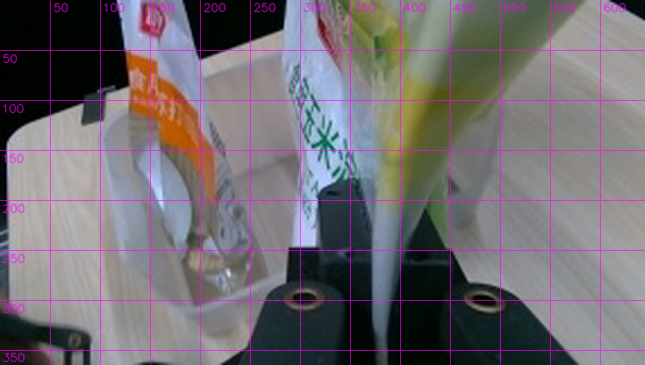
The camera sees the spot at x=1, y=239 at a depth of 119.1 centimeters.
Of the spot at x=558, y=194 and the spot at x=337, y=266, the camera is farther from the spot at x=558, y=194.
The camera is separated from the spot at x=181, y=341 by 31.8 centimeters.
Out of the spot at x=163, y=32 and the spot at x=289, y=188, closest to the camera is the spot at x=163, y=32.
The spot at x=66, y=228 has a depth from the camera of 38.9 centimeters.
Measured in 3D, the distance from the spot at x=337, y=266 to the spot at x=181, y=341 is 27.5 centimeters.
